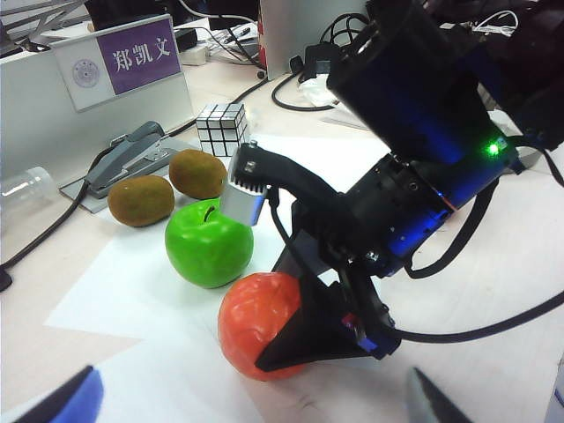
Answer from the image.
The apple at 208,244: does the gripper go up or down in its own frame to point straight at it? down
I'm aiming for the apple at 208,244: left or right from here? left
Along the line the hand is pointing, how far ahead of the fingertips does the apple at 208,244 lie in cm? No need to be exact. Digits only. 22
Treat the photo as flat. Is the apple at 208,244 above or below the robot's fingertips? above
